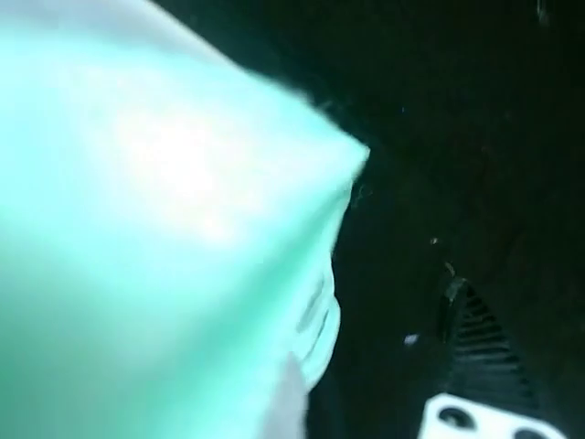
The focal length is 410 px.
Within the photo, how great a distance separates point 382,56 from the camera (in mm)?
197

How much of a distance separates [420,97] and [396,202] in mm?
50

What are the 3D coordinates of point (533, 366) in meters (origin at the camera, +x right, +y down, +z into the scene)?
(0.108, 0.067, 0.183)

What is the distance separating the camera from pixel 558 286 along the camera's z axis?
18.3cm

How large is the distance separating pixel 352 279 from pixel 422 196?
0.166 feet

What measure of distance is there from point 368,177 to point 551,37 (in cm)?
10.2

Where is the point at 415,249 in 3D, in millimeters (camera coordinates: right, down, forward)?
(58, 16, 192)

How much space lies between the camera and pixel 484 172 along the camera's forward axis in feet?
0.619

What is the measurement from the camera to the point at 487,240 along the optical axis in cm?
18.8

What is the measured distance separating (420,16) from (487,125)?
6.0 cm

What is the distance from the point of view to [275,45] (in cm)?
20.4

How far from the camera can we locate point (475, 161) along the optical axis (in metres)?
0.189

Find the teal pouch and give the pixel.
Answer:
(165, 230)

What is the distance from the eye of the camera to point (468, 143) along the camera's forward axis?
190 mm

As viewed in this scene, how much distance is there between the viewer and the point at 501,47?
7.47 inches
